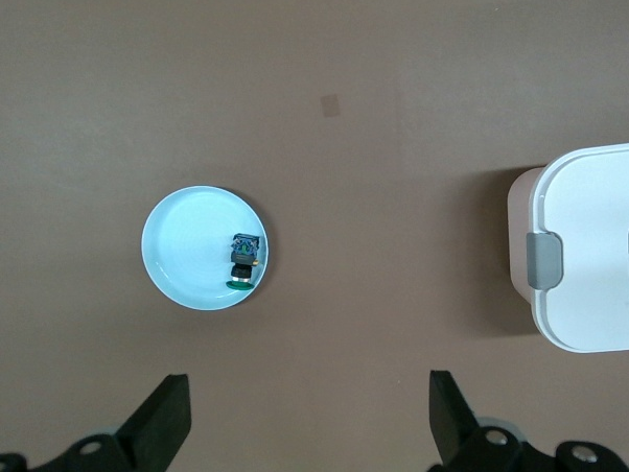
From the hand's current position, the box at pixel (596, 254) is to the right.
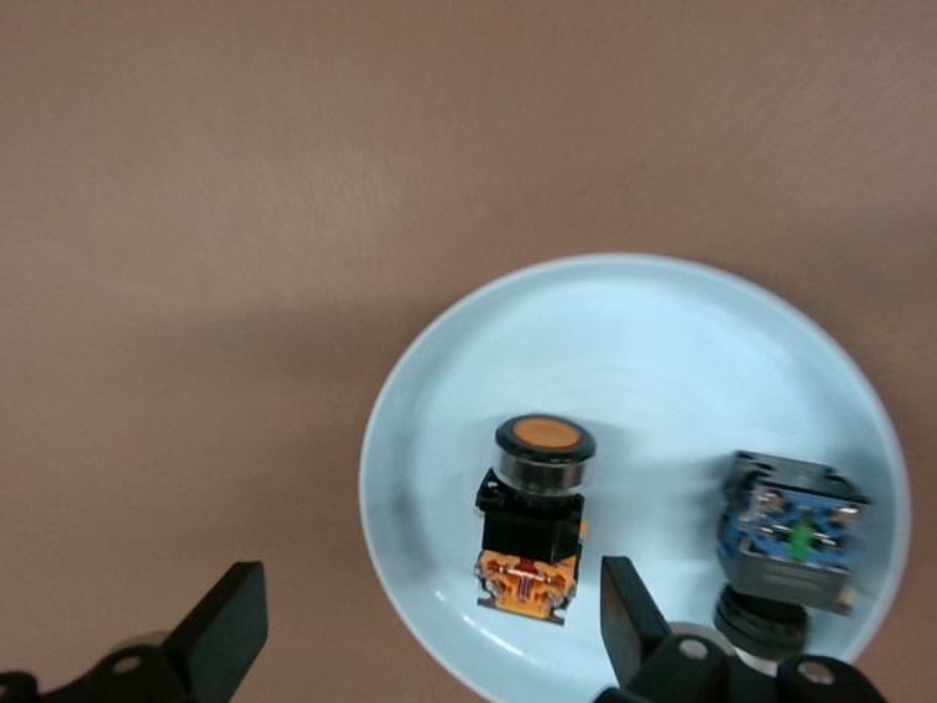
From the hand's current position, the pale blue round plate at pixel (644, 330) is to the right.
